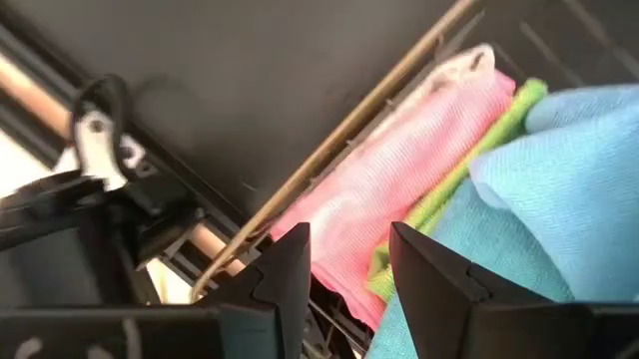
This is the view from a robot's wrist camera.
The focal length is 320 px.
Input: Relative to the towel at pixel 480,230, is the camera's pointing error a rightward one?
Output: no
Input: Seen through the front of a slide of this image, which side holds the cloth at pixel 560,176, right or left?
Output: right
